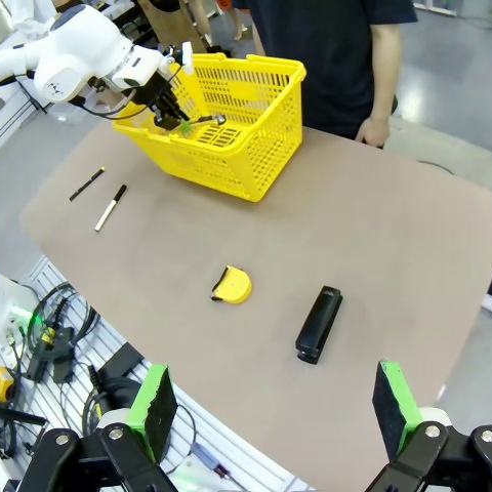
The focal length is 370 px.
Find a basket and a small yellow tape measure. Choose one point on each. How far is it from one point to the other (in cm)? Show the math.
Basket: pixel (238, 158), depth: about 59.1 cm
Small yellow tape measure: pixel (233, 287), depth: about 62.3 cm
Difference across the image: about 21.3 cm
Depth difference = 62.3 - 59.1 = 3.2 cm
Total distance = sqrt(difference across the image^2 + depth difference^2) = sqrt(21.3^2 + 3.2^2) = 21.5 cm
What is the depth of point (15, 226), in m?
2.480
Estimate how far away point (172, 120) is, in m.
0.658
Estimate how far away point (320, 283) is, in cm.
61.5
